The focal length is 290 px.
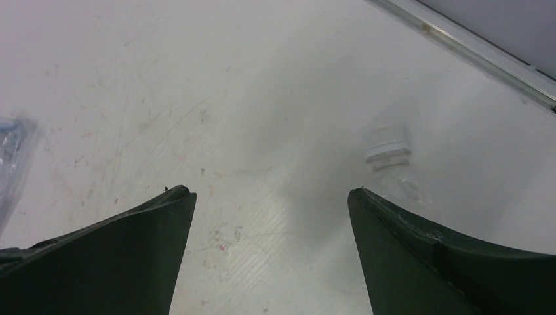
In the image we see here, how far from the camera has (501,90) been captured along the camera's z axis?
8.70 inches

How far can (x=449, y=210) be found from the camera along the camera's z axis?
21.7 centimetres

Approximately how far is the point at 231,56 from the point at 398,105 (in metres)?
0.165

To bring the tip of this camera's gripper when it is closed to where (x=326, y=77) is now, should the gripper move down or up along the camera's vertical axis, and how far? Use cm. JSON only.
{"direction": "up", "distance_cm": 8.9}

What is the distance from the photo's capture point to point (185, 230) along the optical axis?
0.138 meters

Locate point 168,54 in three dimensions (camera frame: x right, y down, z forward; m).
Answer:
(-0.115, -0.110, 0.304)

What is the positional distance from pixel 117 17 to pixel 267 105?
22.1 centimetres

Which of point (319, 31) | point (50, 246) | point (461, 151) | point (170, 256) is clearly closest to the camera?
point (50, 246)

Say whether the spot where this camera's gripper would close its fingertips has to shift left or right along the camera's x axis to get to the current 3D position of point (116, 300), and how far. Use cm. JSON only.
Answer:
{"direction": "left", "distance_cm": 4.1}

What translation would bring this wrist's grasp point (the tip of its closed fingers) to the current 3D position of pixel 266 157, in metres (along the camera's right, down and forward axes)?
(-0.006, -0.018, 0.112)

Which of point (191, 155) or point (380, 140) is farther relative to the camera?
point (191, 155)

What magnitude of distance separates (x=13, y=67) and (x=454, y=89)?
19.93 inches

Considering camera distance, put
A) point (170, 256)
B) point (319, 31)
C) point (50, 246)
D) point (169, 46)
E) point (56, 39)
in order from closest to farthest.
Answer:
point (50, 246), point (170, 256), point (319, 31), point (169, 46), point (56, 39)

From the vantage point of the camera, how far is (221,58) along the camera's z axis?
28.6 centimetres

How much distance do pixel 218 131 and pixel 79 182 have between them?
0.174 metres

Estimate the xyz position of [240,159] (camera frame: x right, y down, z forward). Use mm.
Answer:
(-33, 2, 268)

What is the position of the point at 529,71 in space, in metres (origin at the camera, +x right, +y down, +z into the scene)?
(0.208, -0.070, 0.231)

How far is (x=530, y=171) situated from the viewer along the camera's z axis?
0.207m

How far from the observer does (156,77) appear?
0.998ft

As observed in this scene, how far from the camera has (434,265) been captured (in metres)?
0.071

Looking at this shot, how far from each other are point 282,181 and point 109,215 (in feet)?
0.626

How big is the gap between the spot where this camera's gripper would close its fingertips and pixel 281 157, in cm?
11.0

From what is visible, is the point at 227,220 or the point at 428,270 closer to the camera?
the point at 428,270

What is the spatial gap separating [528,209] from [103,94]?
0.411 meters

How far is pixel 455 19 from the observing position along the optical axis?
252 millimetres

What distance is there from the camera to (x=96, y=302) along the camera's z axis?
69 mm
